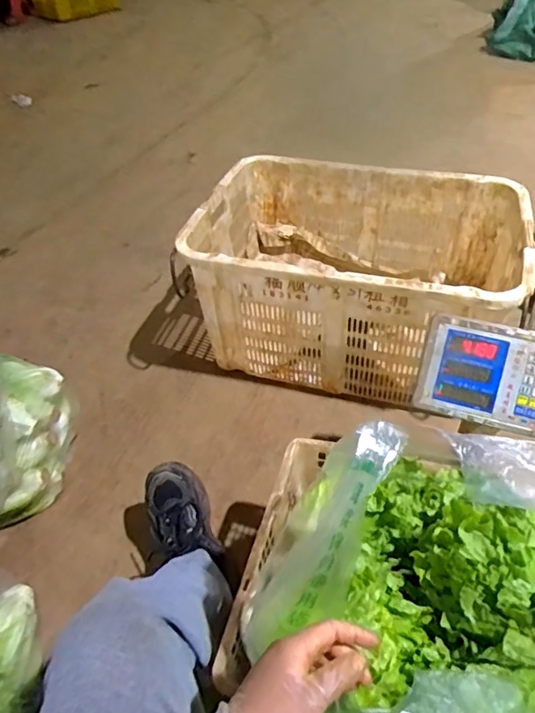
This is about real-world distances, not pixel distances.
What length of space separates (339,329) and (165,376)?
472mm

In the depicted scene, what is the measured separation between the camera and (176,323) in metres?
1.394

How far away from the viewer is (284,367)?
120.9cm

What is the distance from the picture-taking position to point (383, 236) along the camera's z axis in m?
1.330

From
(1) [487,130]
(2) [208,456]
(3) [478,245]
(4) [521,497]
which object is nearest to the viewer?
(4) [521,497]

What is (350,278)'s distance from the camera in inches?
36.63

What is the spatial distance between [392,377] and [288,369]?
244 mm

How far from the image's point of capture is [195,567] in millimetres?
774

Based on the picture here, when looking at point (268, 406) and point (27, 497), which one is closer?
point (27, 497)

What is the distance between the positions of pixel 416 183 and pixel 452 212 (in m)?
0.114

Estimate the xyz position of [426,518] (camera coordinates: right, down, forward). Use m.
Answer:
(0.206, 0.209, 0.676)

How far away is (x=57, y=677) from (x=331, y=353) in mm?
776

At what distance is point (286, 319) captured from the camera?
1.086 m

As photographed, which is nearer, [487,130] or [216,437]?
[216,437]

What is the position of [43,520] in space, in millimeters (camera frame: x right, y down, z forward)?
(-429, 313, 1027)

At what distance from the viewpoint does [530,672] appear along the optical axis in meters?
0.550

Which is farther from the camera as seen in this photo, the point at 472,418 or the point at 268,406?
the point at 268,406

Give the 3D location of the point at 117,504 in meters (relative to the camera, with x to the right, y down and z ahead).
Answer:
(-0.292, 0.288, 1.042)

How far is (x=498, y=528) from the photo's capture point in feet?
1.807

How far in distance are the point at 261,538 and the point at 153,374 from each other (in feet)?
2.208

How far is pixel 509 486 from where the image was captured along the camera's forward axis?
569 millimetres

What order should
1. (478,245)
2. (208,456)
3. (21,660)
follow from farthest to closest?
1. (478,245)
2. (208,456)
3. (21,660)

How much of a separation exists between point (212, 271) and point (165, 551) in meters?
0.500
